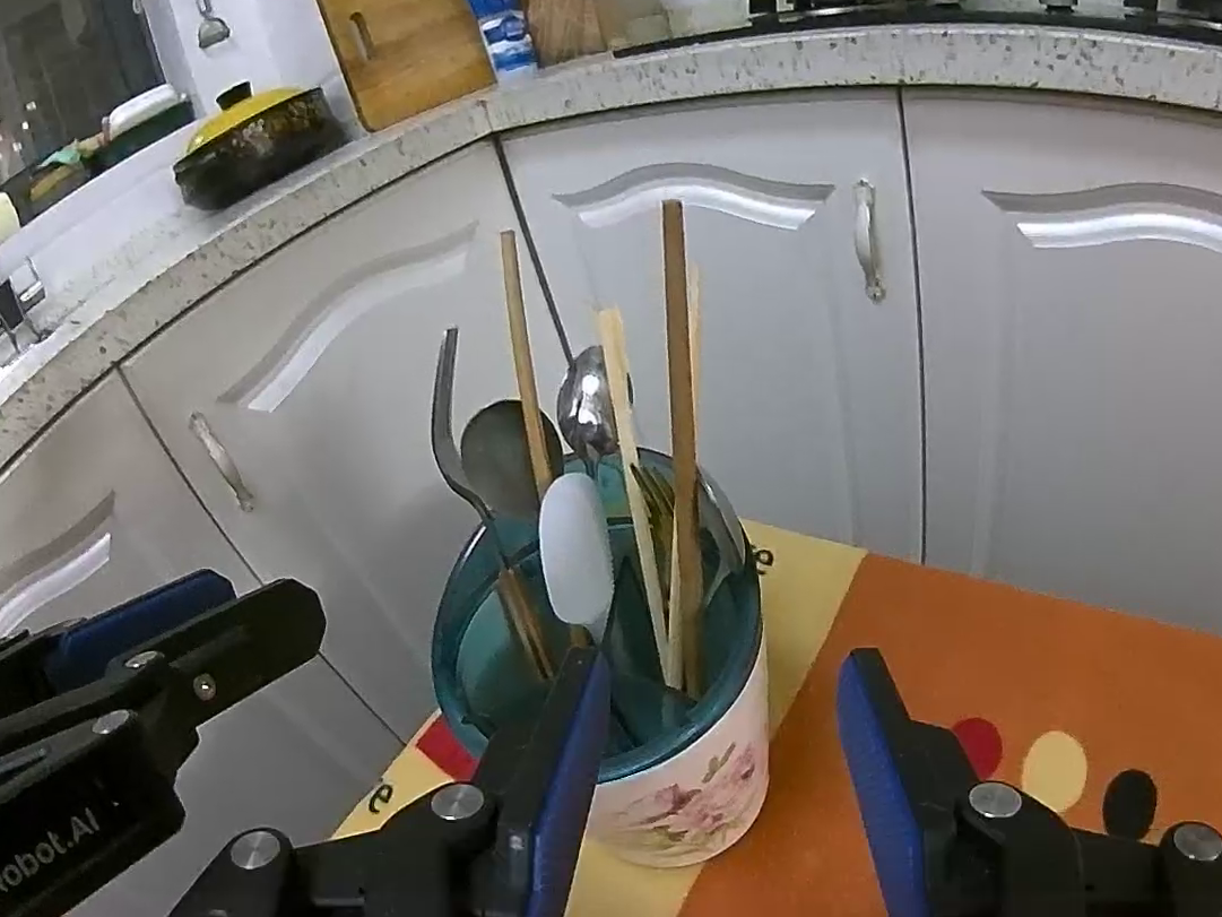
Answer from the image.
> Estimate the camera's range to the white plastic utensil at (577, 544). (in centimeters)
25 centimeters
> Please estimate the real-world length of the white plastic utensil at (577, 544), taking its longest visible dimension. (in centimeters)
6 centimeters
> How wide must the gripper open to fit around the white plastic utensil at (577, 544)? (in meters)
0.03 meters
